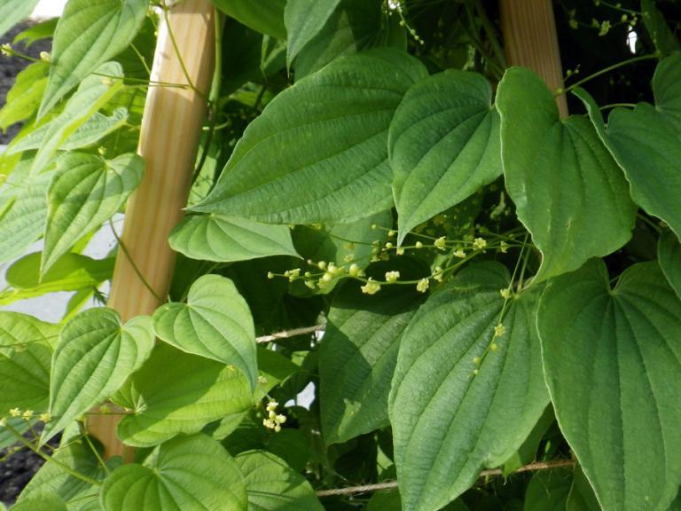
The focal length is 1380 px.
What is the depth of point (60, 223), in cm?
75.8
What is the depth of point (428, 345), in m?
0.783
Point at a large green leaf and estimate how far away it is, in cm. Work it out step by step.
Position in the image: (627, 381)
Edges: (594, 260), (659, 509)
Size in the image = √((659 − 594)² + (509 − 260)²) = 257 px
Real size ≈ 14.0 cm
Distance from the camera = focal length × real size / size in the image = 1380 × 14.0 / 257 = 75.2 cm
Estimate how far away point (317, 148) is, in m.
0.750
